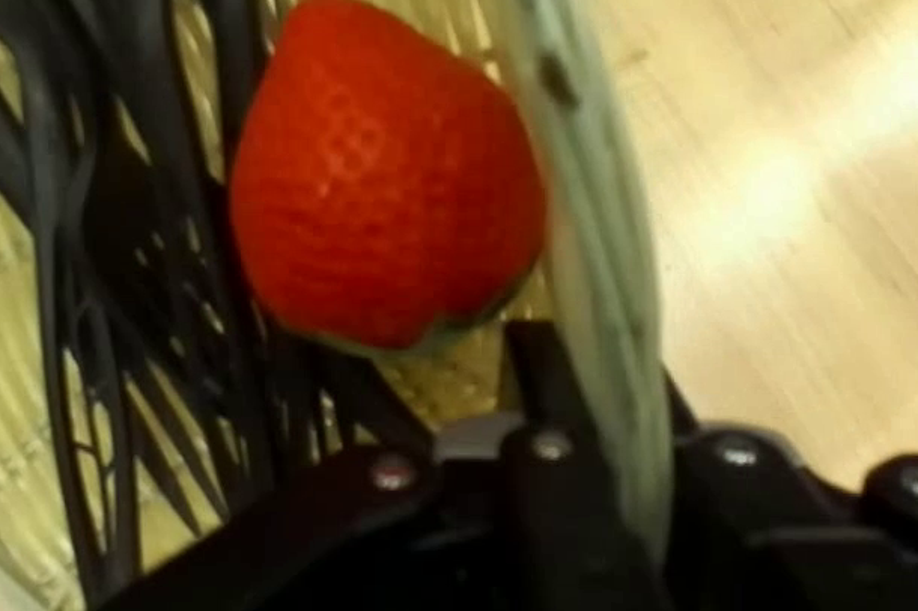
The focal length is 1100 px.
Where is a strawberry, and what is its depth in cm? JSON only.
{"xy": [387, 173], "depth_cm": 15.2}
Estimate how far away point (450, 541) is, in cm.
11.9
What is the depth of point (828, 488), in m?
0.13
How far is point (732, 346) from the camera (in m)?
0.37
